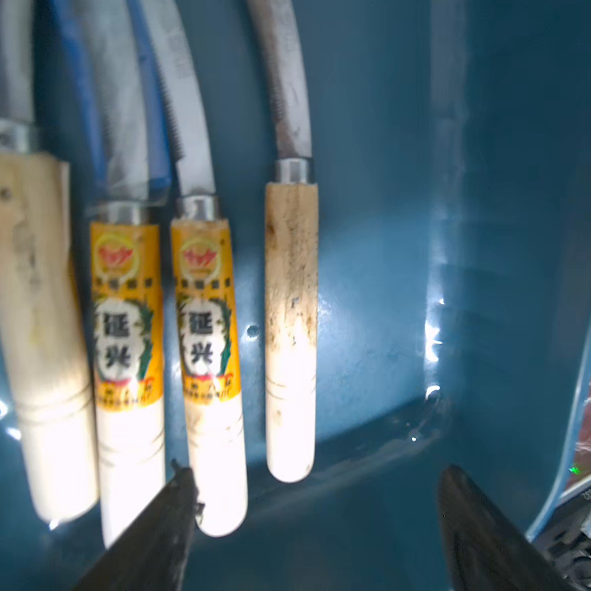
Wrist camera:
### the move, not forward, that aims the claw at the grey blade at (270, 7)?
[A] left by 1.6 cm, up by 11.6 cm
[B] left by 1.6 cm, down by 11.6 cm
[A]

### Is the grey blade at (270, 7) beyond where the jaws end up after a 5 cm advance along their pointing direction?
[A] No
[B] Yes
[B]

